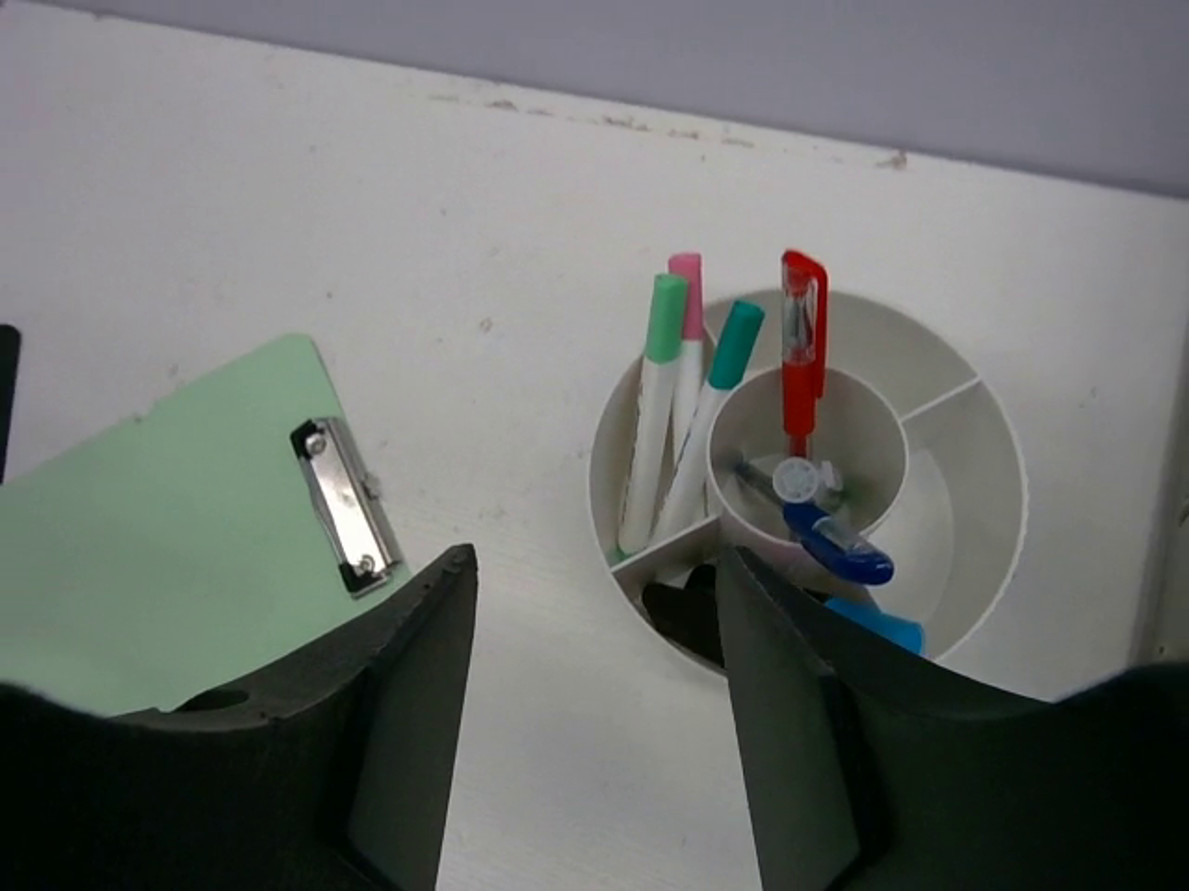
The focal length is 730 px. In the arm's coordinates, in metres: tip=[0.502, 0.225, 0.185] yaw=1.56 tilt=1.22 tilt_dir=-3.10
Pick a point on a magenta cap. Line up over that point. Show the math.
Magenta cap: at (682, 264)
Going straight down, the gripper lands at: (660, 656)
Offset right in the picture ≈ 0.021 m
Offset up in the picture ≈ 0.125 m
Picture right, in the arm's axes = (cos(yaw), sin(yaw)) = (cos(1.56), sin(1.56)) = (0.011, 1.000)
Picture up, in the arm's axes = (-sin(yaw), cos(yaw)) = (-1.000, 0.011)
Move = offset right × picture right + offset up × picture up = 0.021 × (0.011, 1.000) + 0.125 × (-1.000, 0.011) = (-0.125, 0.022) m
Target = tip + move = (0.502, 0.225) + (-0.125, 0.022) = (0.377, 0.247) m
Distance to move = √((-0.125)² + 0.022²) = 0.127 m
Lined up before the move (within 0.02 m)? 0.127 ≥ 0.02, so no
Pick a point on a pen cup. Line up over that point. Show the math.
Pen cup: at (861, 437)
Going straight down, the gripper lands at: (660, 656)
Offset right in the picture ≈ 0.076 m
Offset up in the picture ≈ 0.060 m
Picture right, in the arm's axes = (cos(yaw), sin(yaw)) = (cos(1.56), sin(1.56)) = (0.011, 1.000)
Picture up, in the arm's axes = (-sin(yaw), cos(yaw)) = (-1.000, 0.011)
Move = offset right × picture right + offset up × picture up = 0.076 × (0.011, 1.000) + 0.060 × (-1.000, 0.011) = (-0.059, 0.077) m
Target = tip + move = (0.502, 0.225) + (-0.059, 0.077) = (0.443, 0.302) m
Distance to move = √((-0.059)² + 0.077²) = 0.097 m
Lined up before the move (within 0.02 m)? 0.097 ≥ 0.02, so no
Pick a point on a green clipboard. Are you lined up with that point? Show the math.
Green clipboard: at (171, 552)
Going straight down, the gripper lands at: (660, 656)
Offset right in the picture ≈ -0.251 m
Offset up in the picture ≈ 0.057 m
Picture right, in the arm's axes = (cos(yaw), sin(yaw)) = (cos(1.56), sin(1.56)) = (0.011, 1.000)
Picture up, in the arm's axes = (-sin(yaw), cos(yaw)) = (-1.000, 0.011)
Move = offset right × picture right + offset up × picture up = -0.251 × (0.011, 1.000) + 0.057 × (-1.000, 0.011) = (-0.060, -0.250) m
Target = tip + move = (0.502, 0.225) + (-0.060, -0.250) = (0.442, -0.025) m
Distance to move = √((-0.060)² + (-0.250)²) = 0.257 m
Lined up (within 0.02 m)? 0.257 ≥ 0.02, so no
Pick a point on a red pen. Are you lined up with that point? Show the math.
Red pen: at (807, 286)
Going straight down, the gripper lands at: (660, 656)
Offset right in the picture ≈ 0.057 m
Offset up in the picture ≈ 0.089 m
Picture right, in the arm's axes = (cos(yaw), sin(yaw)) = (cos(1.56), sin(1.56)) = (0.011, 1.000)
Picture up, in the arm's axes = (-sin(yaw), cos(yaw)) = (-1.000, 0.011)
Move = offset right × picture right + offset up × picture up = 0.057 × (0.011, 1.000) + 0.089 × (-1.000, 0.011) = (-0.088, 0.058) m
Target = tip + move = (0.502, 0.225) + (-0.088, 0.058) = (0.414, 0.283) m
Distance to move = √((-0.088)² + 0.058²) = 0.105 m
Lined up (within 0.02 m)? 0.105 ≥ 0.02, so no
